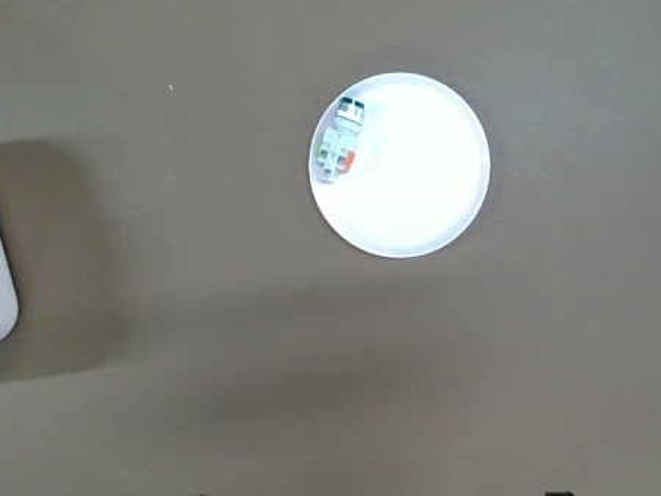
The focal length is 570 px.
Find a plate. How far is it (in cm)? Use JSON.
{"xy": [413, 192], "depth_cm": 59.6}
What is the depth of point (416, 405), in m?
0.639
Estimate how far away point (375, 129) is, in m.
0.585
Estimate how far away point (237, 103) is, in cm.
58.6
